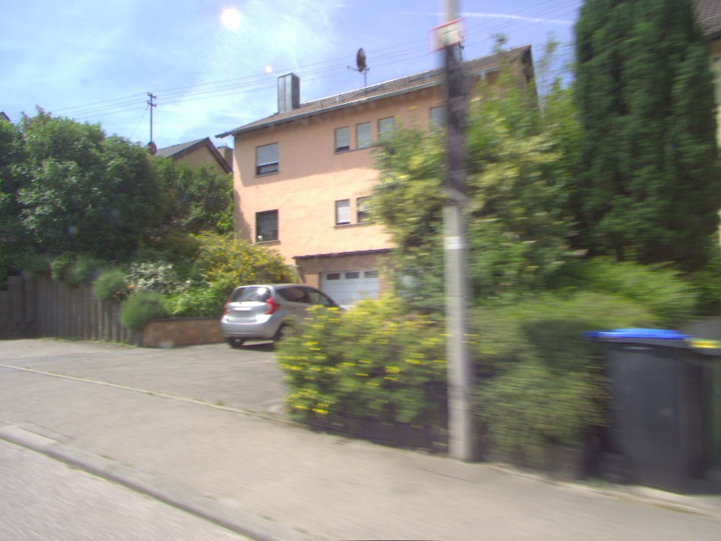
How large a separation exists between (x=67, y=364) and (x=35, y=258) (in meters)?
5.87

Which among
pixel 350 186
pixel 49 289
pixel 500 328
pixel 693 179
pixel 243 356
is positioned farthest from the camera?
pixel 350 186

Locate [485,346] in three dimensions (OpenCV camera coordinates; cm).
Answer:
(114, 66, 394)

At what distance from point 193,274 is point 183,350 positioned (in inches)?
137

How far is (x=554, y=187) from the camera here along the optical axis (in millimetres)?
6404

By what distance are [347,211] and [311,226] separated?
5.54 feet

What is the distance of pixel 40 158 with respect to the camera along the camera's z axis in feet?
42.8

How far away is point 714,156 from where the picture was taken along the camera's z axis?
18.6 feet

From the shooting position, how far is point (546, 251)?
491 centimetres

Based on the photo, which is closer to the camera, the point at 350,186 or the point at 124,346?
the point at 124,346

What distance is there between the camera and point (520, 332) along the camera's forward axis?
12.8 ft

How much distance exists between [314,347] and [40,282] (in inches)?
481

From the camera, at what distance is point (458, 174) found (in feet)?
11.4

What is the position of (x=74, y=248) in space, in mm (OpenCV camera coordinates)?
(-7875, -570, 12779)

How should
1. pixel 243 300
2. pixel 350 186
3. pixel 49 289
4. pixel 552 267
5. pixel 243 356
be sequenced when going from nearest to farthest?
pixel 552 267 < pixel 243 356 < pixel 243 300 < pixel 49 289 < pixel 350 186

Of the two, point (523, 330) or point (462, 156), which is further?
point (523, 330)

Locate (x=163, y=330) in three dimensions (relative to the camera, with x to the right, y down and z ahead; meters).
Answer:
(-4.70, 1.39, 10.92)

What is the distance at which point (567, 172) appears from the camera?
7167mm

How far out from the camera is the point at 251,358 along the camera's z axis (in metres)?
8.84

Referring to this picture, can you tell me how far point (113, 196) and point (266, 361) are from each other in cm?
814

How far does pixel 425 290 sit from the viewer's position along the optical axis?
5566 millimetres

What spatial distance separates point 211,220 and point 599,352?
58.3 feet
